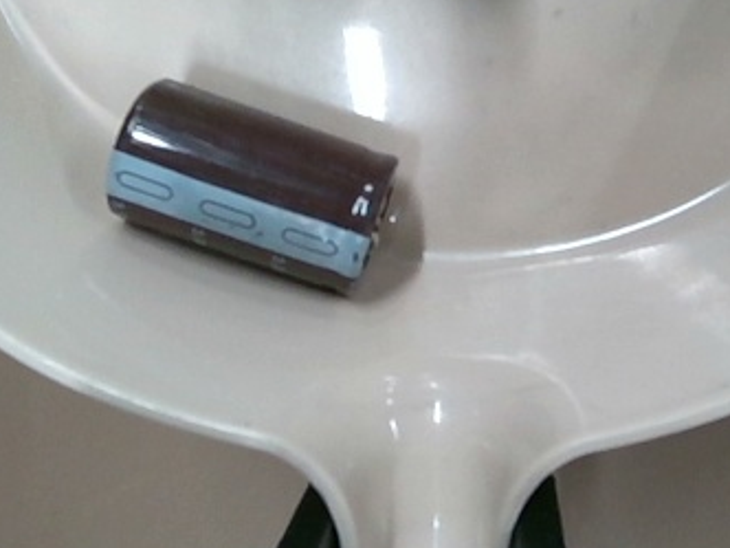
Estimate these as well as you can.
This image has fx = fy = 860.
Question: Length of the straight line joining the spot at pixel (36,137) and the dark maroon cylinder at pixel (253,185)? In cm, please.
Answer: Close to 6.4 centimeters.

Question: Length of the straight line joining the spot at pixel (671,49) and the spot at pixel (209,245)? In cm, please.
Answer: Close to 15.0 centimeters.

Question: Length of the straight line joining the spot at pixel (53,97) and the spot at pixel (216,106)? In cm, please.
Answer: Close to 5.2 centimeters.

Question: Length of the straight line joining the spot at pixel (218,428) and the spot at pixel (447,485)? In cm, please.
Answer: Close to 5.9 centimeters.

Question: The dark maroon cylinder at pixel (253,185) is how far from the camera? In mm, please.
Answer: 247 millimeters or so.

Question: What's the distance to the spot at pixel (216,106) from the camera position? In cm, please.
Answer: That's 24.2 centimeters.

